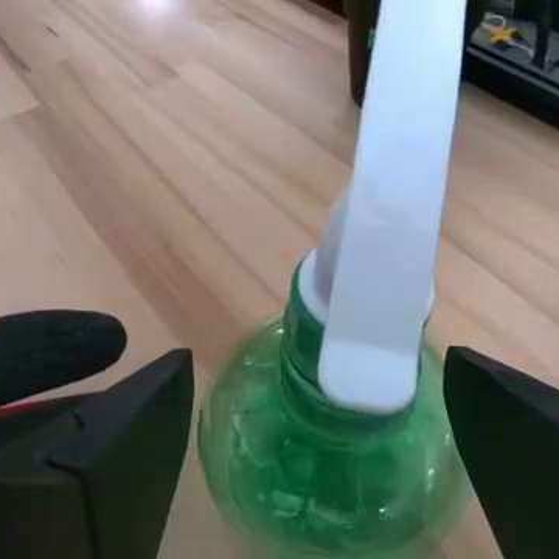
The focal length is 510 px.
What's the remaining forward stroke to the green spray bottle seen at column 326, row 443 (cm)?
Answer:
Still 1.0 centimeters.
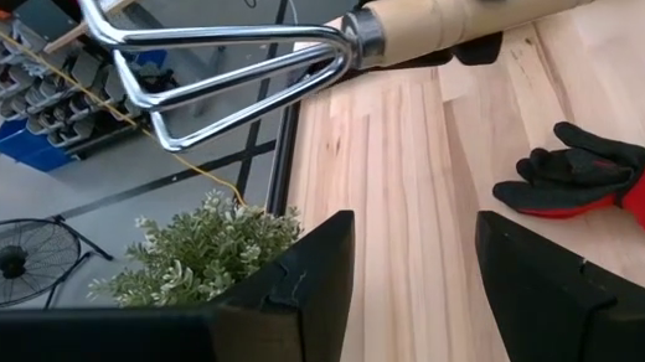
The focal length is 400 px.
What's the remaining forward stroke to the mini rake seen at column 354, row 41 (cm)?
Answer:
Still 1.2 centimeters.
